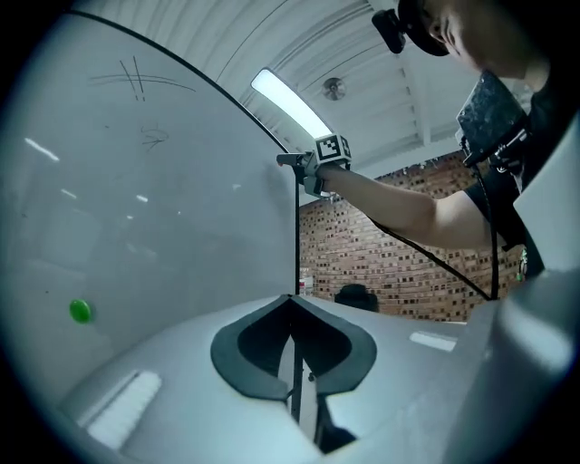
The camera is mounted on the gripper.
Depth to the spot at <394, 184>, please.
Around 1.51 m.
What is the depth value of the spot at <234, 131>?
Around 0.29 m.
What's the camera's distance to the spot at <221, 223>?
The camera is 0.24 m from the spot at <221, 223>.
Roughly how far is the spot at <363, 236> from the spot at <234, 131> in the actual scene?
1.83 m
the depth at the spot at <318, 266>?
2.08 m, roughly.
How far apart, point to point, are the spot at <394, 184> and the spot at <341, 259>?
Somewhere around 1.27 m.
